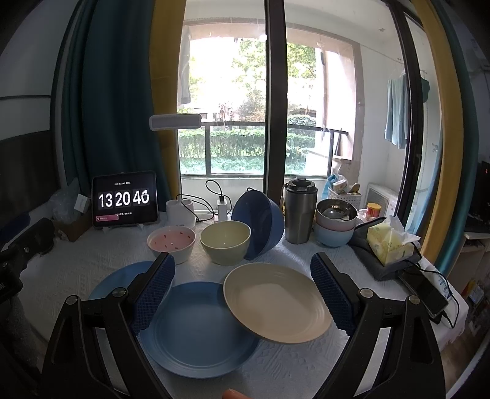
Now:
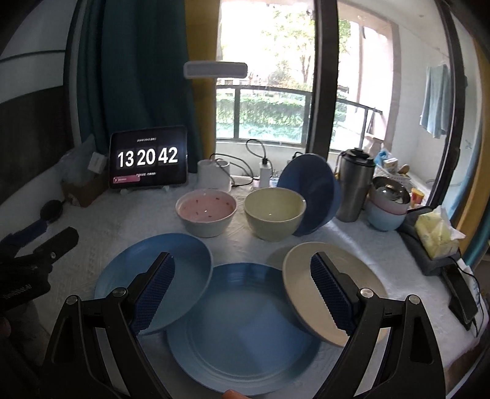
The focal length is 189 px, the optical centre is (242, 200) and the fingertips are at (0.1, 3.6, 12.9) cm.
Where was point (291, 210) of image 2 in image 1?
[240, 238]
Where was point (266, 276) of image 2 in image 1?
[217, 292]
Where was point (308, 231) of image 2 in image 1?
[256, 255]
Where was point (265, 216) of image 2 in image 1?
[218, 245]
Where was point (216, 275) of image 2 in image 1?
[175, 292]
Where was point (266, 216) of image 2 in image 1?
[219, 245]
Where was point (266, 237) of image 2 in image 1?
[221, 262]
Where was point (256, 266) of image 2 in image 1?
[208, 283]
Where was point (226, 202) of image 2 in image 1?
[188, 236]
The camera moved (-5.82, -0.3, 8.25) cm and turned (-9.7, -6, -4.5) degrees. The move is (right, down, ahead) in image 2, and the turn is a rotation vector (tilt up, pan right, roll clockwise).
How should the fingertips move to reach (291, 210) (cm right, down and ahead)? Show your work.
Same point in image 1: (240, 238)
Lens distortion: small
Without the rotation = (240, 238) rotated by (9.7, 6, 4.5) degrees = (258, 206)
Shift in x = 258 - 291 = -33 px
Pixels from centre = 258 - 242 = 16 px
Depth = (focal length * move right - pixels from centre * move ahead) / shift = (189 * (-5.82) - 16 * 8.25) / (-33) = (-1099.98 - 132) / (-33) = -1231.98 / (-33) = 37.3 cm
Right of the camera ≈ 9.9 cm
Down from the camera ≈ 1.9 cm
Offset = (right, down, depth) - fingertips = (9.9, 1.9, 37.3) - (0.1, 3.6, 12.9) = (9.8, -1.7, 24.4) cm
Between the fingers? no
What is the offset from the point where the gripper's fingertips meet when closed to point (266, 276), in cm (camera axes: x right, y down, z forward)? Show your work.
Same point in image 1: (217, 292)
Lens distortion: too large to triangulate
Depth by eye ≈ 26.4 cm
Right of the camera ≈ 3.6 cm
Down from the camera ≈ 11.4 cm
Offset = (right, down, depth) - fingertips = (3.6, 11.4, 26.4) - (0.1, 3.6, 12.9) = (3.5, 7.8, 13.5) cm
Between the fingers? no
